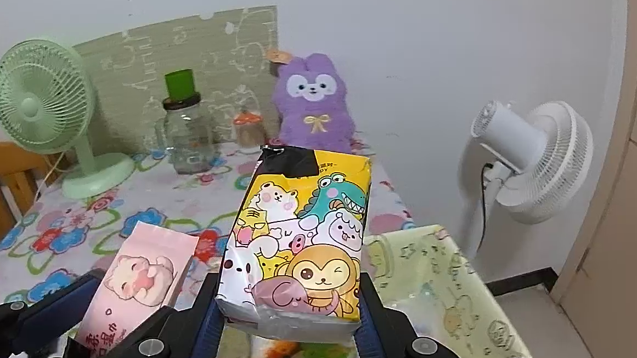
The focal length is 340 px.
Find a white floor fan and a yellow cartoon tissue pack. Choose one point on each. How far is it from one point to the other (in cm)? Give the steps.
White floor fan: at (541, 151), depth: about 53.8 cm
Yellow cartoon tissue pack: at (291, 262), depth: about 10.5 cm
Gap across the image: about 52.4 cm
Depth gap = 53.8 - 10.5 = 43.3 cm
Straight-line distance = sqrt(gap across the image^2 + depth gap^2) = sqrt(52.4^2 + 43.3^2) = 68.0 cm
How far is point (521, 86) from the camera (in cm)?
66.9
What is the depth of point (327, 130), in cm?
57.2
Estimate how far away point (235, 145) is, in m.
0.70
